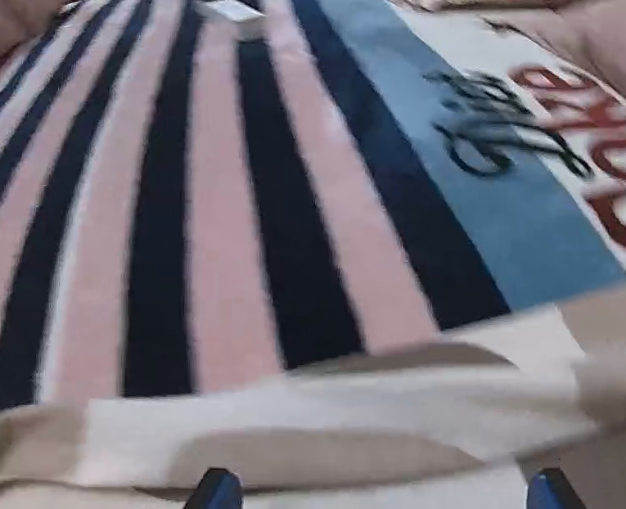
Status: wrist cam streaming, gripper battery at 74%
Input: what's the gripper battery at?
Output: The gripper battery is at 74%.
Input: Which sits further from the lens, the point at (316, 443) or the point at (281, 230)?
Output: Looks like the point at (281, 230).
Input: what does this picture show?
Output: A gripper's view of a spread-out pink and navy striped cloth with a folded cream and beige edge in front and a small white object near the far end.
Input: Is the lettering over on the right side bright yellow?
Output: No, the lettering is dark green and red.
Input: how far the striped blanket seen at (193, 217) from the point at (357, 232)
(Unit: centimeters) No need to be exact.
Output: That's roughly 8 cm.
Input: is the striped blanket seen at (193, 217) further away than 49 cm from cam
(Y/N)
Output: N
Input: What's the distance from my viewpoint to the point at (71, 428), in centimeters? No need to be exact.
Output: It's roughly 15 cm from the lens.
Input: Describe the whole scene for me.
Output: A fabric with pink and dark navy stripes is spread out, with a blue band and some decorative lettering on the right. A small white box-like object sits on it near the top, and a cream and beige fold of fabric runs across the front. Two dark gripper tips show at the bottom edge.
